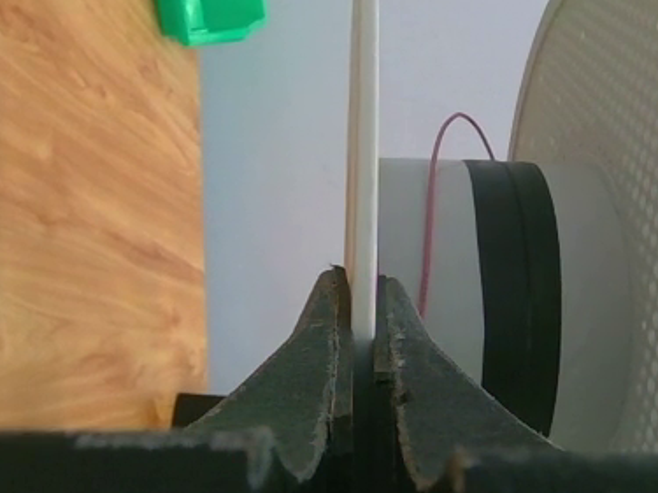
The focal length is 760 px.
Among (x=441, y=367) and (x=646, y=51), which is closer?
(x=441, y=367)

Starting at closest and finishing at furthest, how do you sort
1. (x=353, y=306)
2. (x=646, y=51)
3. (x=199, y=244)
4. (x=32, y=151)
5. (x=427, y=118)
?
(x=353, y=306) < (x=646, y=51) < (x=32, y=151) < (x=199, y=244) < (x=427, y=118)

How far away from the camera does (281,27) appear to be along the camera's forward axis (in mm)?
944

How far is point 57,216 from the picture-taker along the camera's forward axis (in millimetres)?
501

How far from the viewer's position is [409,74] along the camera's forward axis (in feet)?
3.03

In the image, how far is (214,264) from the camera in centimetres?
88.5

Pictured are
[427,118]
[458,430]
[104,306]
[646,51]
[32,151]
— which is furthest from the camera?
[427,118]

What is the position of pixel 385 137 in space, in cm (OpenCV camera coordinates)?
(6.9, -13.3, 91.6)

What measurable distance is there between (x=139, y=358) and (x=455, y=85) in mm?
512

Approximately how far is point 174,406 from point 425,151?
0.42m

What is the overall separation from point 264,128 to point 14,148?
19.12 inches

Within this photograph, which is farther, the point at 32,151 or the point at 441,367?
the point at 32,151

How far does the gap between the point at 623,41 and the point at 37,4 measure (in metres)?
0.41

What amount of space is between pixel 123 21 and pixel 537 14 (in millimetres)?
520

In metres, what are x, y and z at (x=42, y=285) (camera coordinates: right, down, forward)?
(-0.175, 0.023, 0.477)

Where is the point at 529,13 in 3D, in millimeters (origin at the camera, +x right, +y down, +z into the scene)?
(249, -291, 917)

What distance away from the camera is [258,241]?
89.2 cm

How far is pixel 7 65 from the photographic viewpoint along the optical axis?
0.45 metres

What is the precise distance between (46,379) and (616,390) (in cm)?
36.9

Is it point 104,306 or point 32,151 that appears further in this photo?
point 104,306

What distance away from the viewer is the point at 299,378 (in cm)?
9.3

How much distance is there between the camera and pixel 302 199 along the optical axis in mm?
901

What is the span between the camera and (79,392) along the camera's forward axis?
1.688 ft
